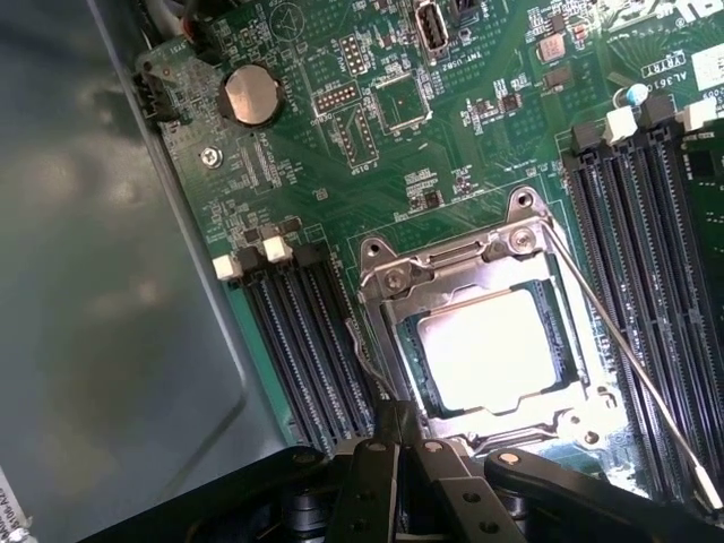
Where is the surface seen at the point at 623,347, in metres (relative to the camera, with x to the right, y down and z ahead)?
(0.089, 0.024, 0.150)

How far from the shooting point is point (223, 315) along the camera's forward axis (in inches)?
6.98

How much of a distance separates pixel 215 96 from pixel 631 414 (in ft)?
0.644

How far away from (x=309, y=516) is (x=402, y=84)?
0.443 ft

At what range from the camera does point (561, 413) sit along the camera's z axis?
0.165 metres

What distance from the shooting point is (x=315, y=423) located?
0.186 metres

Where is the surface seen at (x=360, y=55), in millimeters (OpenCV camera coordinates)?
(0, -77, 155)

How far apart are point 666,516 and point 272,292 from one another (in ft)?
0.445

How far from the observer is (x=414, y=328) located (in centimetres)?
16.7

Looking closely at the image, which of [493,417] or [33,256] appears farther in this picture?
[493,417]

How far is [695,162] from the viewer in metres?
0.135

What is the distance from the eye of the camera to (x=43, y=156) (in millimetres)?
119

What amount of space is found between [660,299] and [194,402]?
164mm

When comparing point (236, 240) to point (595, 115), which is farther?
point (236, 240)

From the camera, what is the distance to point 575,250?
15.6 centimetres

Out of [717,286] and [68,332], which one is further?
[717,286]

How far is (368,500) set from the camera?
0.270 ft

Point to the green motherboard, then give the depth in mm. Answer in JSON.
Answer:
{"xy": [295, 170], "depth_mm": 167}
